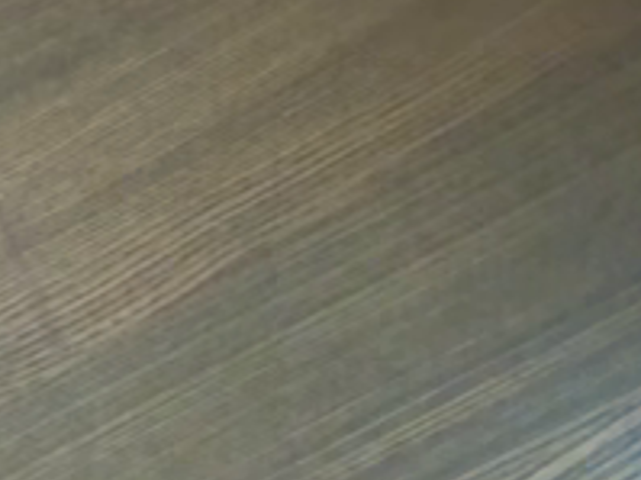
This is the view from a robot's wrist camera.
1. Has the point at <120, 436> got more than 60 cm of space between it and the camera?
Nope.
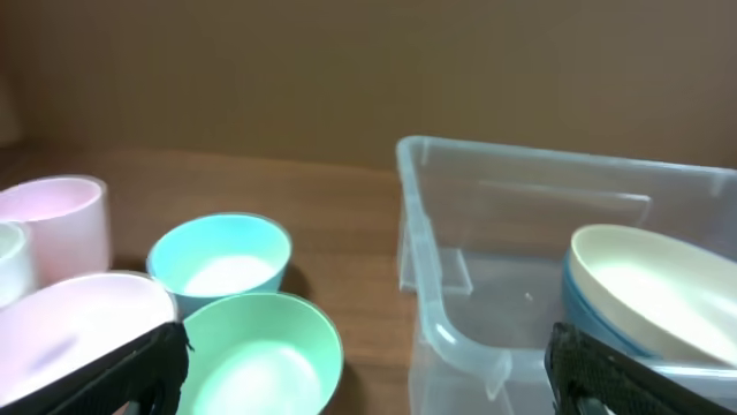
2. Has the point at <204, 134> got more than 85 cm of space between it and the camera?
Nope.
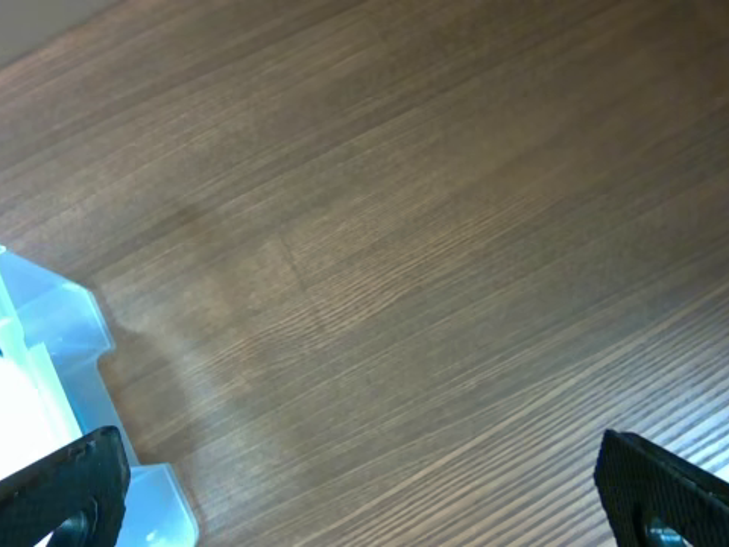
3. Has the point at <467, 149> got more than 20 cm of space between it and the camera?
Yep.
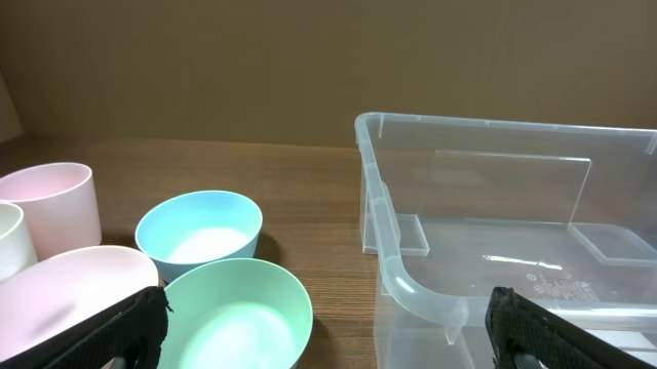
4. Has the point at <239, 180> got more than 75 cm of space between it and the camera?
Nope.
